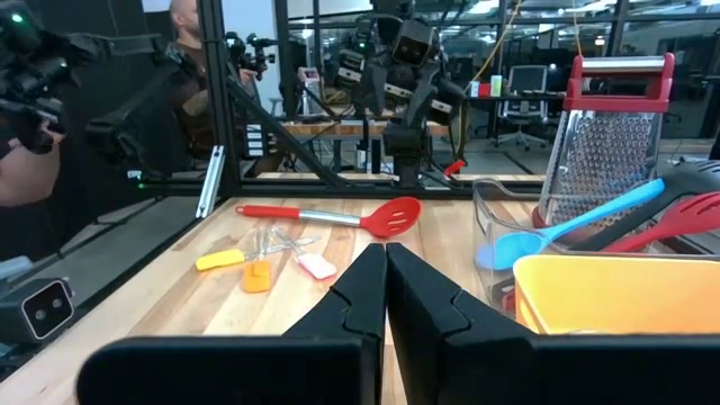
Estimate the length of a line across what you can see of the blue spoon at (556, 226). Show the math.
Physical span ≈ 23.5 cm
Endpoints: (479, 265), (650, 181)
Span in pixels = √((650 − 479)² + (265 − 181)²) = 191 px
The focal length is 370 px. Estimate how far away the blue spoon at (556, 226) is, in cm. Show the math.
Distance from the camera = focal length × physical span ÷ span in pixels = 370 × 23.5 ÷ 191 = 45.5 cm
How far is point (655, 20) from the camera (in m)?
4.019
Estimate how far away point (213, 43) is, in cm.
64.6
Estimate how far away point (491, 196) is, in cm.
71.8
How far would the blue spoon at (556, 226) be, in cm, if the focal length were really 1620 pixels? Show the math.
Distance from the camera = focal length × physical span ÷ span in pixels = 1620 × 23.5 ÷ 191 = 199.3 cm
